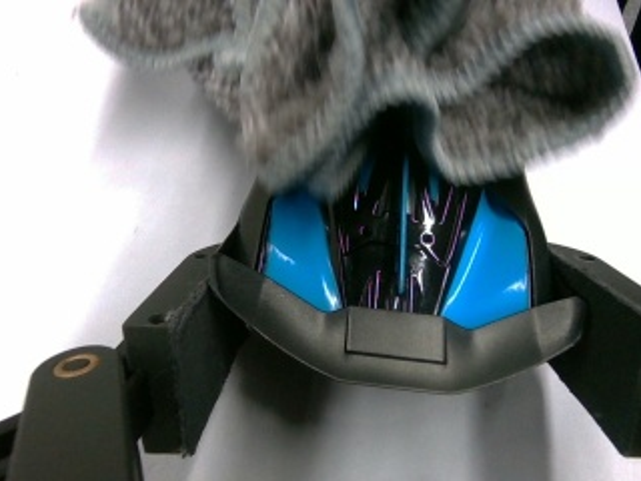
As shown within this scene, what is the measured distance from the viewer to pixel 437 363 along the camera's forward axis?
0.063m

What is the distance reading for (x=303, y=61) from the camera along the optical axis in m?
0.083

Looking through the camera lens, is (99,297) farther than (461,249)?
Yes

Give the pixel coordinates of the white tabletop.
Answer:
(75,199)

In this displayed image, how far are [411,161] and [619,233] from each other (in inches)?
3.25

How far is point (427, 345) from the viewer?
0.065 metres

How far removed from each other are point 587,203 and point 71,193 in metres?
0.152

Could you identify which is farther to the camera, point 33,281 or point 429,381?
point 33,281

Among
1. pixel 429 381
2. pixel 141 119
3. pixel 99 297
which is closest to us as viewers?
pixel 429 381

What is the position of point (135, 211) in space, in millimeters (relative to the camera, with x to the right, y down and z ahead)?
(-51, -8, 125)

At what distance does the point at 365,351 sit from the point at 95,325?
75mm

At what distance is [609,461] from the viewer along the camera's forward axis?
0.303ft

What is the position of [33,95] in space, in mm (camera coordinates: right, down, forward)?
(-93, -47, 146)

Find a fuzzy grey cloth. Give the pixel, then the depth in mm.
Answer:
(375, 81), 78 mm

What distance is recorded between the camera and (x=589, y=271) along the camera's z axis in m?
0.075

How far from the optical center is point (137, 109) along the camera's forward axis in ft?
0.471

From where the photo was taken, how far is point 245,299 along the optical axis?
0.241 feet

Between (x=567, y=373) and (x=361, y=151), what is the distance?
58 millimetres

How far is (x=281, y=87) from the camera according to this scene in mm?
84
